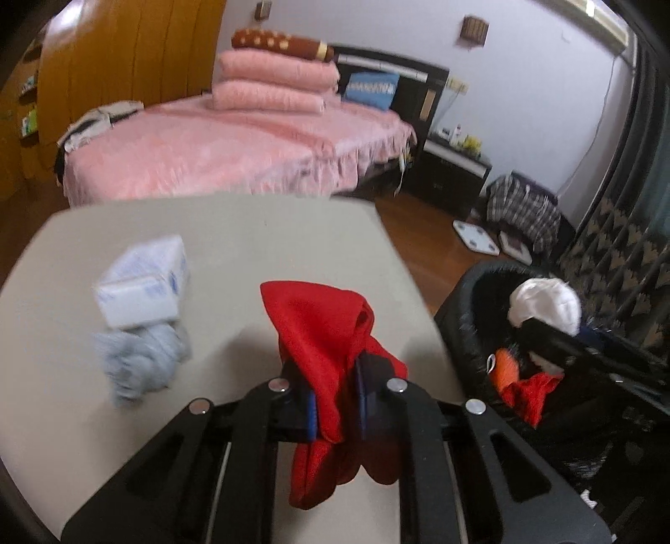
Prompt: In the actual world, the spot at [388, 188] is how far from the spot at [364, 129]?
Response: approximately 20 inches

Prompt: Determine the distance from the spot at [513, 135] to the spot at [305, 275].
Response: approximately 81 inches

Prompt: What depth does the camera see the spot at [205, 81] at?
Response: approximately 90 inches

